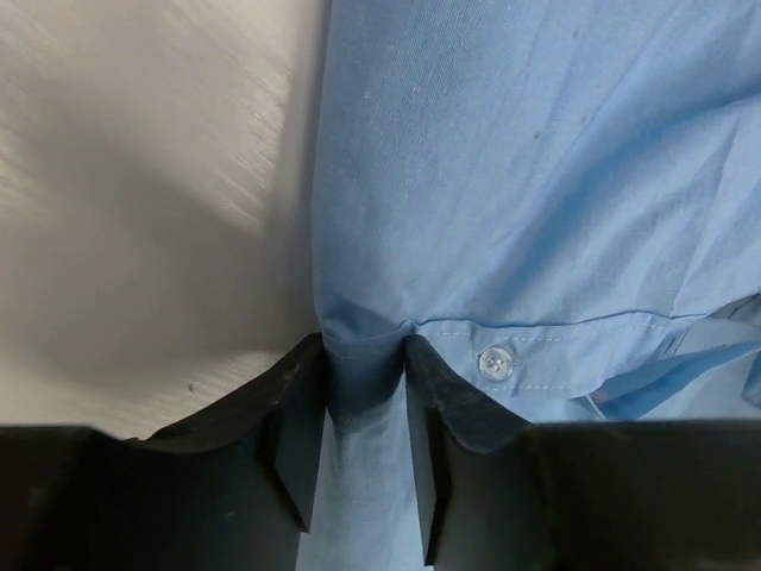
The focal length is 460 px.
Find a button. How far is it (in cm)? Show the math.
Pixel: (496, 362)
Opposite edges: (495, 347), (495, 380)
Apparent span = 380 − 347 = 33 px
Physical span ≈ 1.1 cm
Depth = focal length × physical span ÷ apparent span = 460 × 1.1 ÷ 33 = 15.3 cm
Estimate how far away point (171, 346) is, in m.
0.128
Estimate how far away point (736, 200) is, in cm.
15.9
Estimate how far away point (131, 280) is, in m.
0.115
